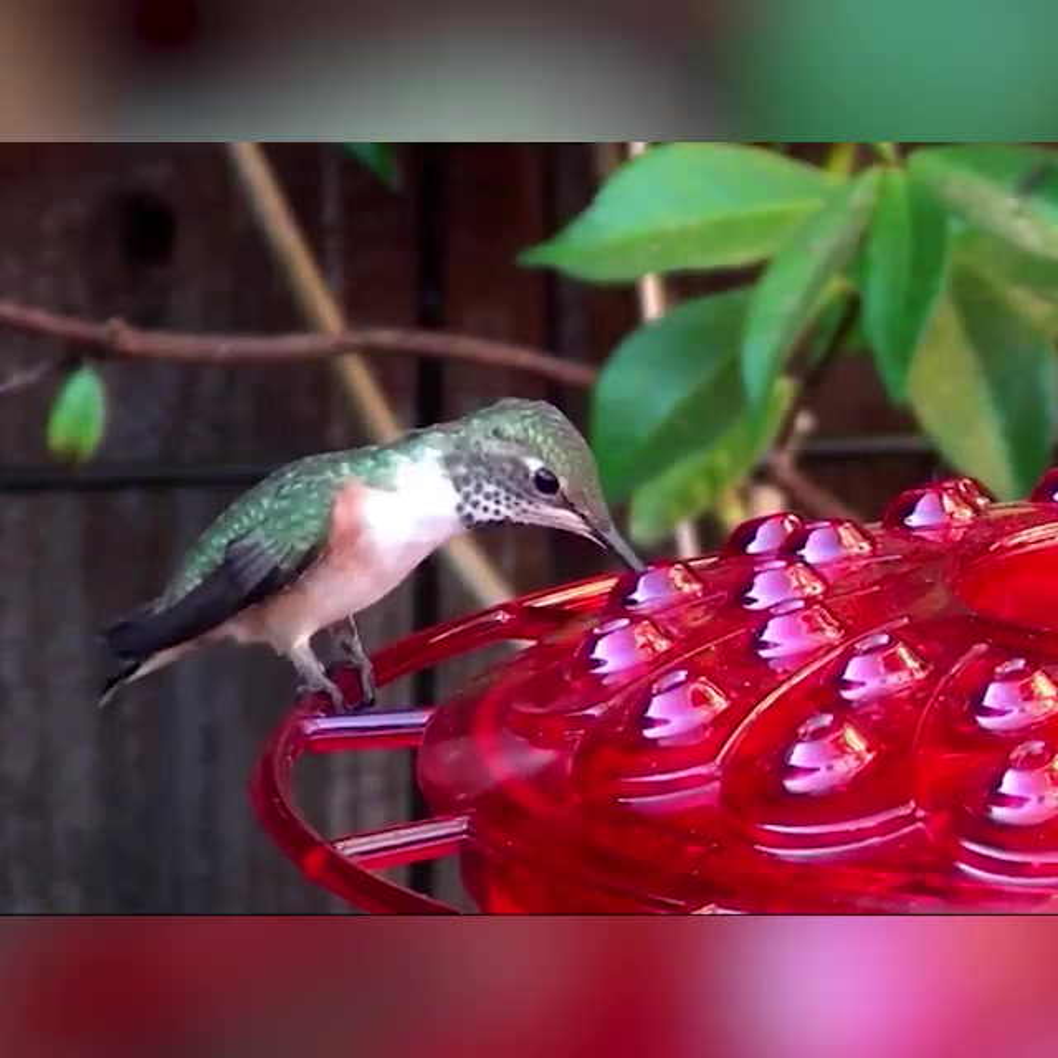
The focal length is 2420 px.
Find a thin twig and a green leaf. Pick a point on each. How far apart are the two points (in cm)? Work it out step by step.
Thin twig: at (336, 324), depth ≈ 42.5 cm
Green leaf: at (685, 214), depth ≈ 40.4 cm
Difference in the image plane ≈ 6.2 cm
Depth difference = 42.5 − 40.4 = 2.1 cm
Total distance = √(difference in the image plane² + depth difference²) = √(6.2² + 2.1²) = 6.5 cm
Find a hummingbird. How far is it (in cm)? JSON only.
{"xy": [362, 541], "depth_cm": 31.2}
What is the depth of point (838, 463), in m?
0.447
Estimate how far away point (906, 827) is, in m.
0.268
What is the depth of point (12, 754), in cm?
43.9
